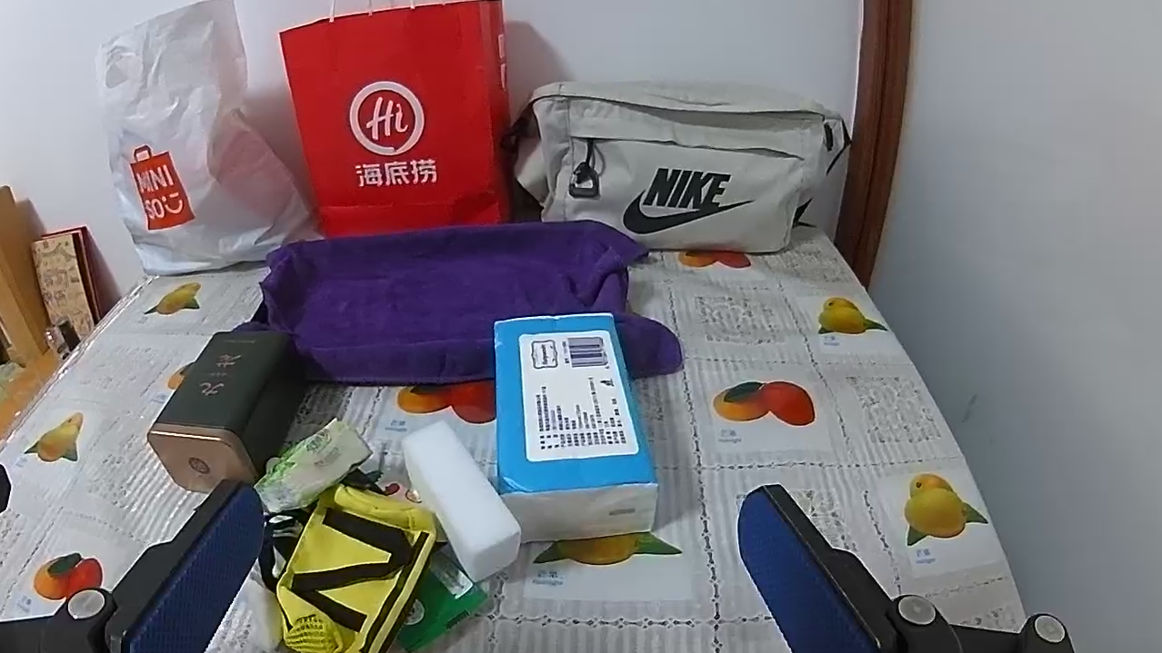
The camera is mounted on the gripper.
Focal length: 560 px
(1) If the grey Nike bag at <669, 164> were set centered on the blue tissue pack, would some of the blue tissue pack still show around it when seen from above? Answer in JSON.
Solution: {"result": "no"}
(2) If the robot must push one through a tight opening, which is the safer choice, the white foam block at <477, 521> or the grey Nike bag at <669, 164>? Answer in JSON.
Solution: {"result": "the white foam block"}
